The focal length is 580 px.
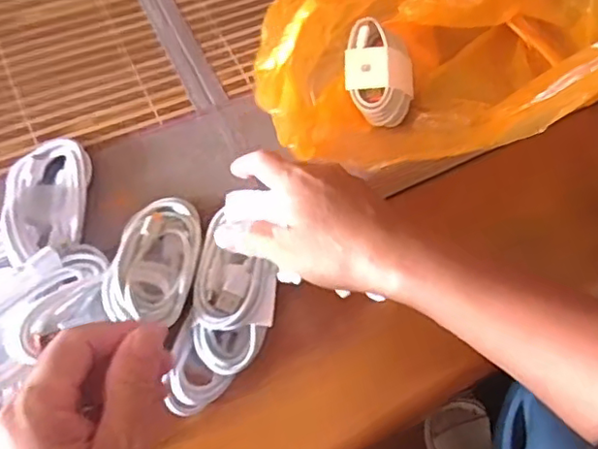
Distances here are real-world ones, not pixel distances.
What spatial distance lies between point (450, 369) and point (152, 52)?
0.38m

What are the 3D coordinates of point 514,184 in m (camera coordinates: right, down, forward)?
(0.192, -0.035, 0.486)

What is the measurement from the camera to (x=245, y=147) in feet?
1.62

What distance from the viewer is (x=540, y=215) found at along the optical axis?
0.48 meters

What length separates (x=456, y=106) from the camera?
47.4 centimetres

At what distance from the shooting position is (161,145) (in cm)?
50.2

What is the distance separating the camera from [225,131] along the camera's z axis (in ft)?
1.66

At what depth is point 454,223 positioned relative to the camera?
1.682 feet

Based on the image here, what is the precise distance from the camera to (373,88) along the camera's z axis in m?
0.47

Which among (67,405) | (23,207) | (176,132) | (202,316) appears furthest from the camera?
(176,132)

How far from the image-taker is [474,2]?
463 millimetres

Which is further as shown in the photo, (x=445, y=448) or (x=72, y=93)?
(x=445, y=448)

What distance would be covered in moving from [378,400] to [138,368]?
193 millimetres

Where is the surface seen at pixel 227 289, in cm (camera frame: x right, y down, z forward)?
(-4.1, 4.1, 39.3)

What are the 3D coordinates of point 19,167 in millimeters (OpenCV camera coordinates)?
(-195, -43, 479)

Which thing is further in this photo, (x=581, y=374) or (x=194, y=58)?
(x=194, y=58)

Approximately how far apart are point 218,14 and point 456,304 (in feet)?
1.31

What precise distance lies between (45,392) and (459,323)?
0.635ft

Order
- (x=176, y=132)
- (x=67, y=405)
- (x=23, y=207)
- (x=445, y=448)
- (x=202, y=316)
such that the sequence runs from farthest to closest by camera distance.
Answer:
(x=445, y=448) → (x=176, y=132) → (x=23, y=207) → (x=202, y=316) → (x=67, y=405)

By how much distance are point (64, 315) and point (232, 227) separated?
104 mm

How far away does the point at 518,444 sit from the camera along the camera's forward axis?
430 mm

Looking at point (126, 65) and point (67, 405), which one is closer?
point (67, 405)

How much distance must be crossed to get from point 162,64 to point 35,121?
0.356ft
